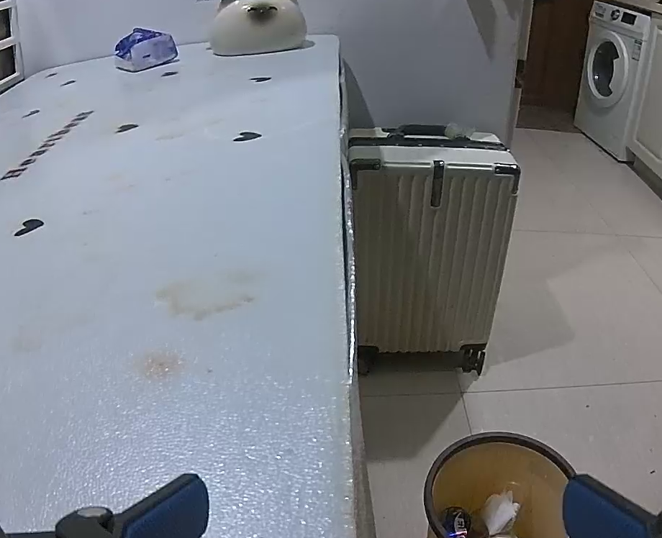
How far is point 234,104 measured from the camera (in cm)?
62.8

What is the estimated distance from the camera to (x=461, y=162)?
1023 mm

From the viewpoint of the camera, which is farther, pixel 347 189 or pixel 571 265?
pixel 571 265

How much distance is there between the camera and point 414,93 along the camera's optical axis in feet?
3.780

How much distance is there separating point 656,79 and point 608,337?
4.996 feet

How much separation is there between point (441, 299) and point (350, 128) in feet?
1.441

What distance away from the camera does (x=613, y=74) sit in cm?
245.5

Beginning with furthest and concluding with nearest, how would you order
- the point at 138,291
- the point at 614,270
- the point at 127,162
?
the point at 614,270 → the point at 127,162 → the point at 138,291

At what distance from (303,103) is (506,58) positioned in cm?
69.8

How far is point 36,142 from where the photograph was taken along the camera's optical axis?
0.594 metres

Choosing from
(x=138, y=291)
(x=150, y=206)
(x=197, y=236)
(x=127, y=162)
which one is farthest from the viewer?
(x=127, y=162)

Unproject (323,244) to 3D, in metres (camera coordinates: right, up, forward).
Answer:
(-0.005, 0.015, 0.336)

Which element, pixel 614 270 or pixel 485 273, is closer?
pixel 485 273

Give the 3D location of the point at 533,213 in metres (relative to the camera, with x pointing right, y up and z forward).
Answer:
(0.788, 0.234, 2.011)

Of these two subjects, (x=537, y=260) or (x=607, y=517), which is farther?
(x=537, y=260)

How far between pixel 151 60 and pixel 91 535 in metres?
0.954

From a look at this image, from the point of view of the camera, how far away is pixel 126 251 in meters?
0.343

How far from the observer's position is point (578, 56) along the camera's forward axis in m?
2.946

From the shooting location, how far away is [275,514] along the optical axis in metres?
0.177

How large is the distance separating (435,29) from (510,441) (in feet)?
2.788

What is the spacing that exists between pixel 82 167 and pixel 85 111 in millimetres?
255

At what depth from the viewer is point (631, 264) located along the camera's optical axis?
5.601 ft

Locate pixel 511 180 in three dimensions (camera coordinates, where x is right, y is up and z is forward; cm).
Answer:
(35.3, 18.3, 101.8)
